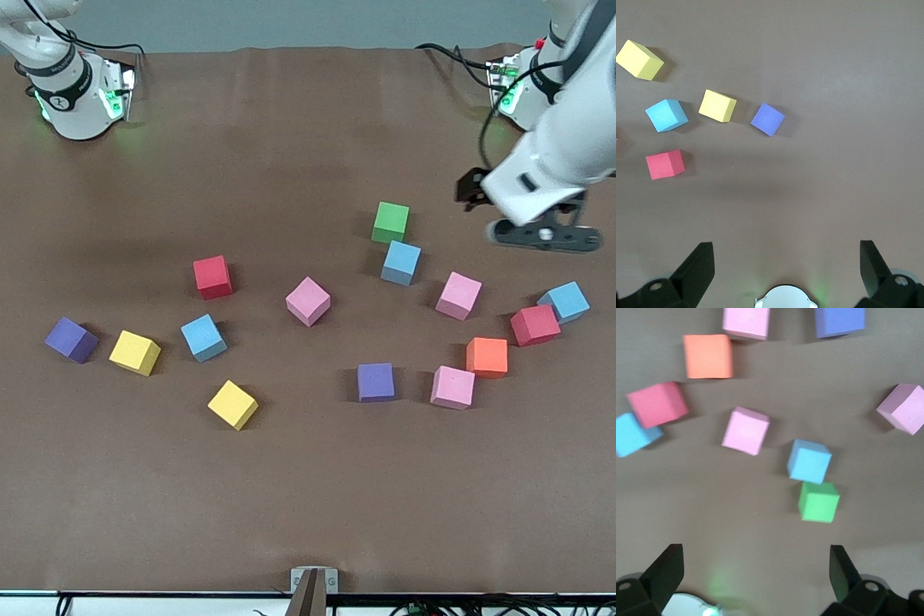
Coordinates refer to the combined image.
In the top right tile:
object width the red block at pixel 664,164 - 6 centimeters
